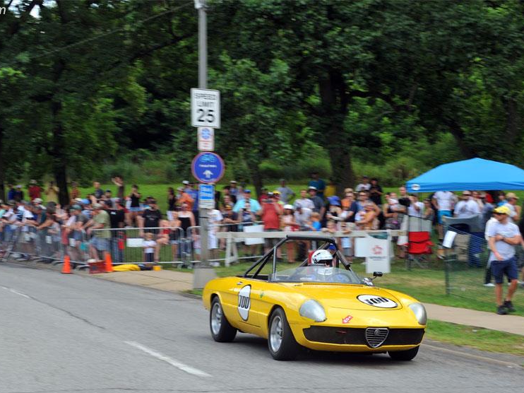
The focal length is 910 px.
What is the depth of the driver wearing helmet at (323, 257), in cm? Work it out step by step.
Opposite edges: (310, 257), (333, 257)
Physical size: about 30.8 cm
Size in pixels = 333 - 310 = 23 px
Depth = focal length * physical size / size in pixels = 910 * 30.8 / 23 = 1218.6 cm
